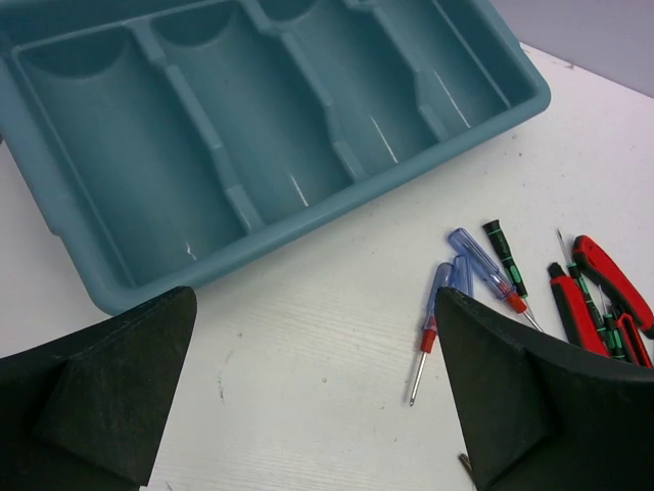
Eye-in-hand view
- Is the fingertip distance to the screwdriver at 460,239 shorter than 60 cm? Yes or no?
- yes
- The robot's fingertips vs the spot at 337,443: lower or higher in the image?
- In the image, the robot's fingertips appear higher than the spot at 337,443.
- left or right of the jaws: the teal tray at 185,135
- Going by the photo, left.
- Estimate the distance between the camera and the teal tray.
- Roughly 38.2 cm.
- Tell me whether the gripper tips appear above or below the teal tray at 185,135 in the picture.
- The gripper tips appear below the teal tray at 185,135 in the picture.
